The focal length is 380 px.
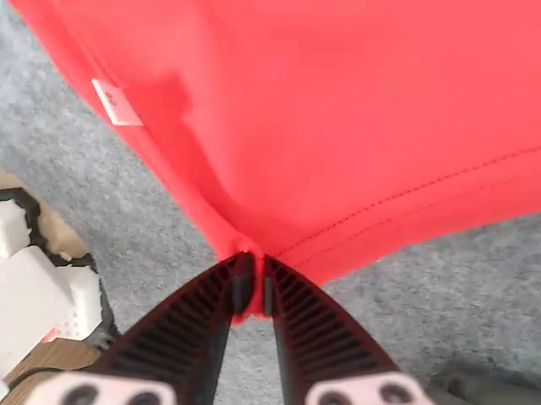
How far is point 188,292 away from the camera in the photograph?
10.6 centimetres

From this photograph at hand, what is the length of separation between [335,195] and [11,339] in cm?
17.0

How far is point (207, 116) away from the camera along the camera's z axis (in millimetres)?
144

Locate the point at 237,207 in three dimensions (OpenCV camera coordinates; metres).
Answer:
(-0.017, 0.002, 0.158)

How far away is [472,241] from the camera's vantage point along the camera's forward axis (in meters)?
0.144

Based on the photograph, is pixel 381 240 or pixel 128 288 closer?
pixel 381 240

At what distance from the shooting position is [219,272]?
0.121 m

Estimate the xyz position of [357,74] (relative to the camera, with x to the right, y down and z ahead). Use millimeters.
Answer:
(25, -41, 122)

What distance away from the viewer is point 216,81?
0.135 meters

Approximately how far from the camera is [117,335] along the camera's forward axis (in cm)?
26.8

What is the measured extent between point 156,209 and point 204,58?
0.083 m

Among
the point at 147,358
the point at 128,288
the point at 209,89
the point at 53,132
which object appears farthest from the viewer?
the point at 128,288

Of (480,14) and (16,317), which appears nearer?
(480,14)

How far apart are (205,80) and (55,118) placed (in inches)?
3.42

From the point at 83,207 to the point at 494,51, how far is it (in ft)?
0.641

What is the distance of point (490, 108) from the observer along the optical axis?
116mm

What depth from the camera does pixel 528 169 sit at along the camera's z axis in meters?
0.121

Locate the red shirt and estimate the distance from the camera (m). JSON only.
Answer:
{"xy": [338, 126], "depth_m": 0.132}
